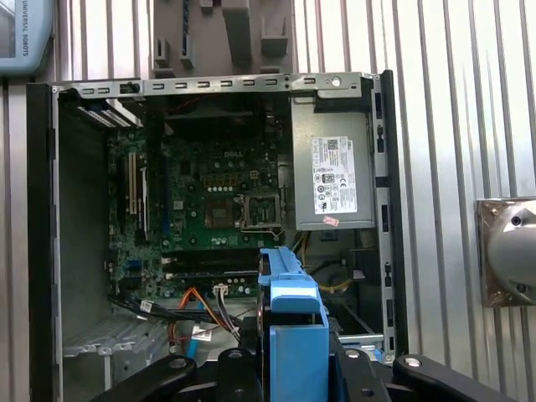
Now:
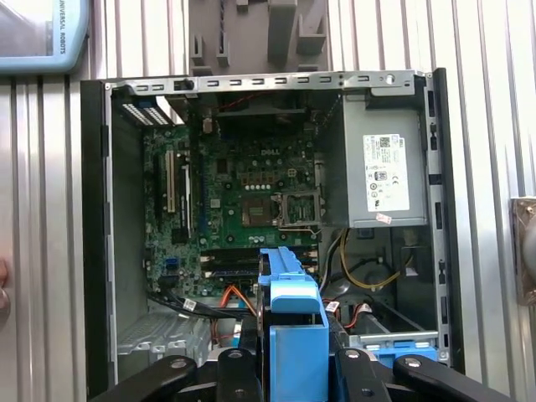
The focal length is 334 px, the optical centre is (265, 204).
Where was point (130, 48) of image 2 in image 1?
[96, 51]
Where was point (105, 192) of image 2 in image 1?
[51, 195]
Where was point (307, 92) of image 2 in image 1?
[258, 95]
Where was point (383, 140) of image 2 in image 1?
[331, 142]
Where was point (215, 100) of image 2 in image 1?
[165, 102]
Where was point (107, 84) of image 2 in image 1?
[54, 87]
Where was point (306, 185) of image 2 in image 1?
[270, 187]
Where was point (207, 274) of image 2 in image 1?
[168, 275]
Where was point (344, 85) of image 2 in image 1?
[290, 87]
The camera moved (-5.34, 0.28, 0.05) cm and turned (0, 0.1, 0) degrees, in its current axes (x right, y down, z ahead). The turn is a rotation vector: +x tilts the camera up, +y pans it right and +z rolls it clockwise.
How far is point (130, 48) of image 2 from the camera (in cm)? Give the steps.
Match in image 1: (96, 51)
Lens distortion: small
Corrected for the turn = (96, 51) rotated by (0, -0.1, 0) degrees = (95, 51)
Shift in x = 95 - 130 = -35 px
Pixels from centre = 95 - 265 = -170 px
Depth = (focal length · move right - pixels from centre · move ahead) / shift = (334 · (-5.34) - (-170) · 0.05) / (-35) = (-1783.56 - (-8.5)) / (-35) = -1775.06 / (-35) = 50.7 cm
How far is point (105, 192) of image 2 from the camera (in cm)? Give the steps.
Match in image 1: (51, 195)
Lens distortion: small
Corrected for the turn = (51, 195) rotated by (0, -0.1, 0) degrees = (50, 195)
Shift in x = 50 - 105 = -55 px
Pixels from centre = 50 - 265 = -215 px
Depth = (focal length · move right - pixels from centre · move ahead) / shift = (334 · (-5.34) - (-215) · 0.05) / (-55) = (-1783.56 - (-10.75)) / (-55) = -1772.81 / (-55) = 32.2 cm
